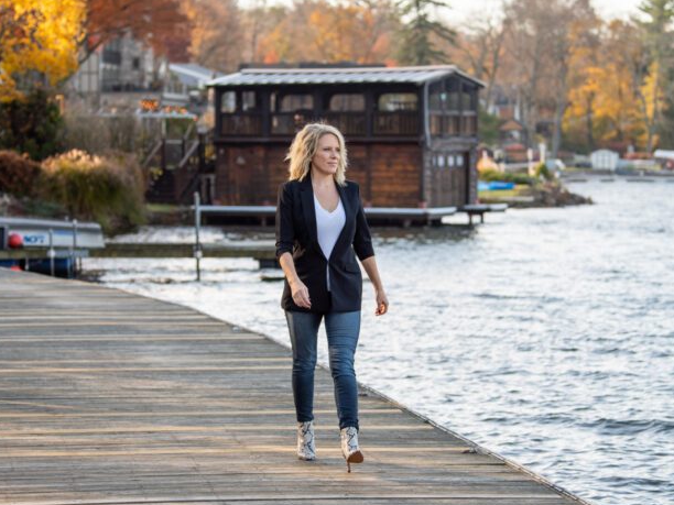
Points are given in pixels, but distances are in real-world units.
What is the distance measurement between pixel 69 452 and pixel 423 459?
231 centimetres

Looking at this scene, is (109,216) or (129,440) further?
(109,216)

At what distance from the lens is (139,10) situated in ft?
219

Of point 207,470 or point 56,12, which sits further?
point 56,12

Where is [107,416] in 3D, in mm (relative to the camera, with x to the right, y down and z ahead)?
(-1705, 1218, 10923)

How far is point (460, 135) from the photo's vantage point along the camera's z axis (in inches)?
2281

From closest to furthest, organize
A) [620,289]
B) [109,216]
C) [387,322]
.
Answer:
[387,322] < [620,289] < [109,216]

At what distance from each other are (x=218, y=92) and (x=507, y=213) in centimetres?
1851

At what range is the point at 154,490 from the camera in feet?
28.2

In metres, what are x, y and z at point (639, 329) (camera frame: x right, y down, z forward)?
(5.42, 1.38, 26.47)

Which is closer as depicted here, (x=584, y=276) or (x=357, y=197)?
(x=357, y=197)

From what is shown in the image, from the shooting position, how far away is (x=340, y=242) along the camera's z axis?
8.94m

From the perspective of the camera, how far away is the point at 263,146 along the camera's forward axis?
5516 cm

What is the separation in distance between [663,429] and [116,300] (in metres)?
7.28

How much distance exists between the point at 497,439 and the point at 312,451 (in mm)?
6797

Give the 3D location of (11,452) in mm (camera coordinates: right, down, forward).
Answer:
(-2114, 1302, 9552)

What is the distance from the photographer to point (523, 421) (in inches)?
668

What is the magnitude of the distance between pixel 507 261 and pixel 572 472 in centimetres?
2825

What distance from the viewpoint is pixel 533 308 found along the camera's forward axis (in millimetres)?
30061

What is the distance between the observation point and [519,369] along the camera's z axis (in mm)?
21296

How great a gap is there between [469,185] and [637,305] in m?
29.6

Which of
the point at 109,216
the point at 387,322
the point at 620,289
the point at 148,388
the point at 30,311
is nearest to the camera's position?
the point at 148,388

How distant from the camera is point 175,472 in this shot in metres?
9.06
